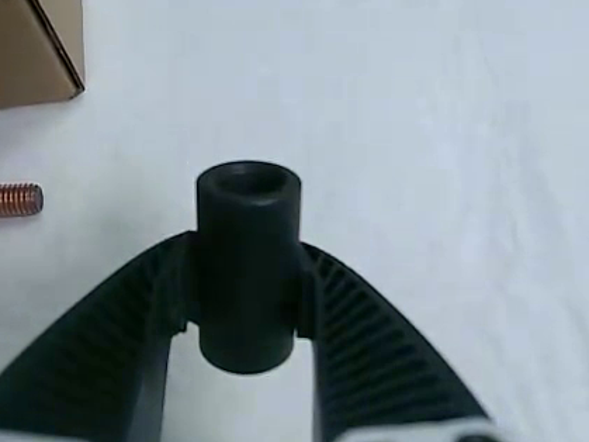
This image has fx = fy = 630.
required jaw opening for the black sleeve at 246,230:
1 inch
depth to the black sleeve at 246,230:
4 inches
